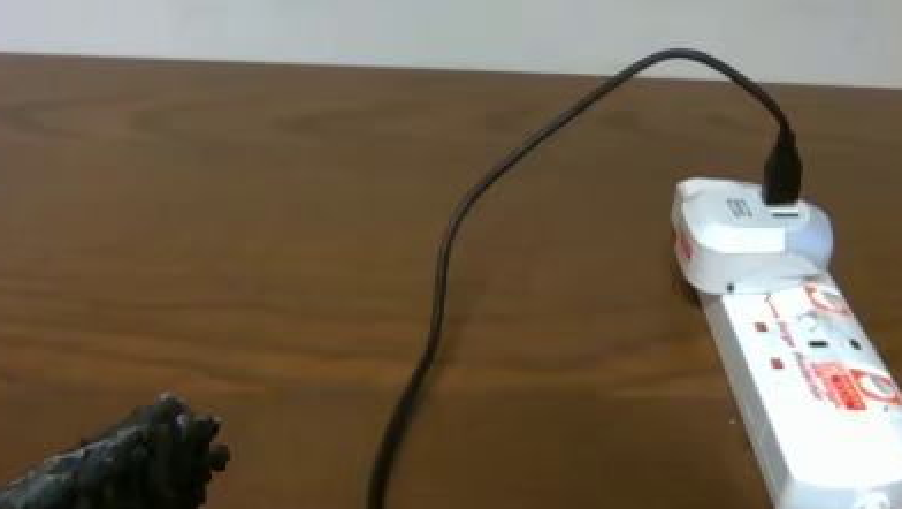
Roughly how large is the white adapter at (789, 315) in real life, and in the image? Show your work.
Physical size ≈ 14.9 cm
Edges: (738, 183), (864, 504)
Size in pixels = √((864 - 738)² + (504 - 183)²) = 345 px
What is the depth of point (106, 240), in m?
0.391
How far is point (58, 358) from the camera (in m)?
0.320
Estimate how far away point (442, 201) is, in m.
0.444
